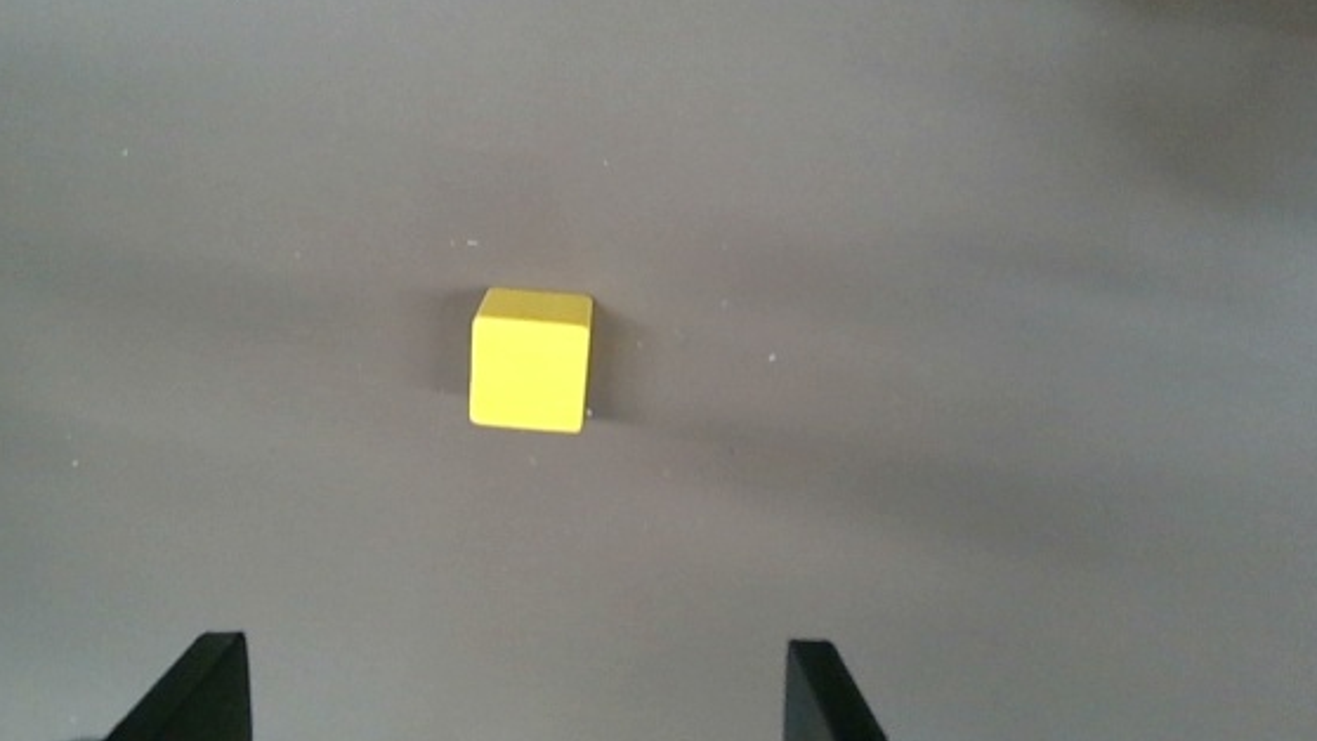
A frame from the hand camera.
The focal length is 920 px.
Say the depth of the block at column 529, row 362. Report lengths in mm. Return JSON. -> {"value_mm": 390}
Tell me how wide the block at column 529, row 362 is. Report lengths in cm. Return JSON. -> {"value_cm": 5.1}
